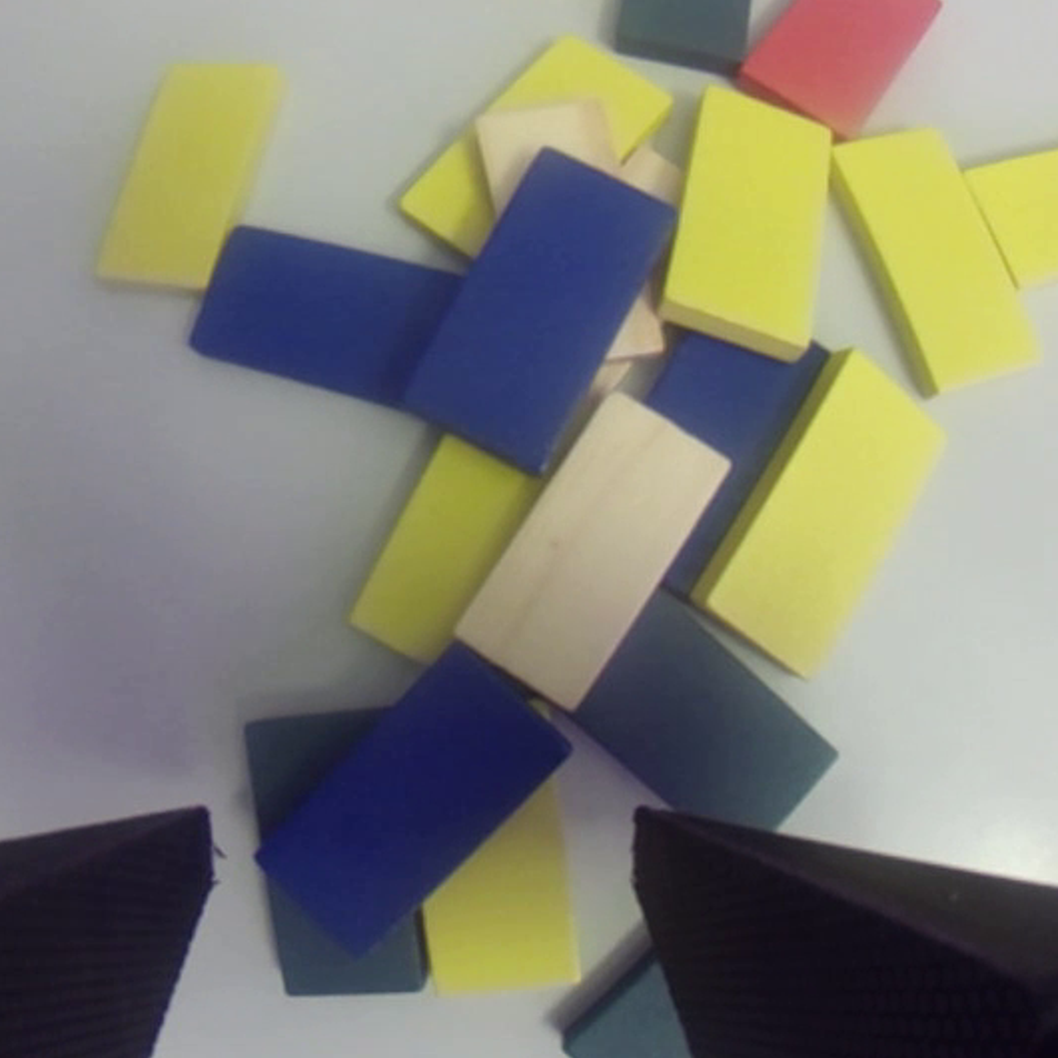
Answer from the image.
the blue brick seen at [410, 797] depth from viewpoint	0.12 metres
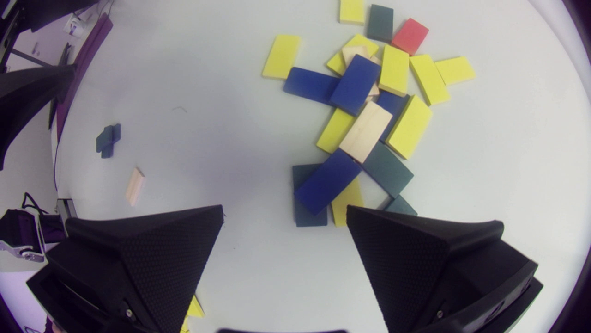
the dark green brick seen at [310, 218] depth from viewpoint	0.14 metres
